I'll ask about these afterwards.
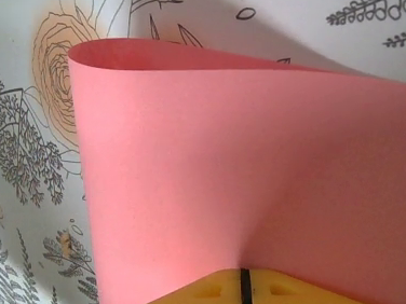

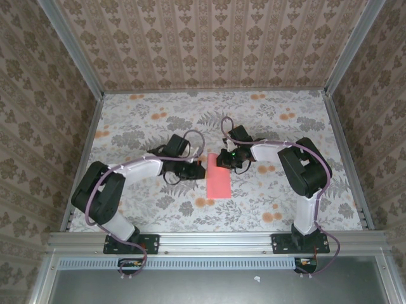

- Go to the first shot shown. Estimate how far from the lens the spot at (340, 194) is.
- 3 inches
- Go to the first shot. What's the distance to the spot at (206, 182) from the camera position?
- 4 inches
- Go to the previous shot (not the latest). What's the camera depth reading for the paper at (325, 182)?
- 3 inches
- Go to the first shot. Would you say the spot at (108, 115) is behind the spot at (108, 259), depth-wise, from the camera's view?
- no
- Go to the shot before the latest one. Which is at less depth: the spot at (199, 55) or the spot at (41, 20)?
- the spot at (199, 55)
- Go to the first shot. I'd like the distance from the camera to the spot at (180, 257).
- 4 inches
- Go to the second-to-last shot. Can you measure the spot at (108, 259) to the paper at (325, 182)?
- 3 inches
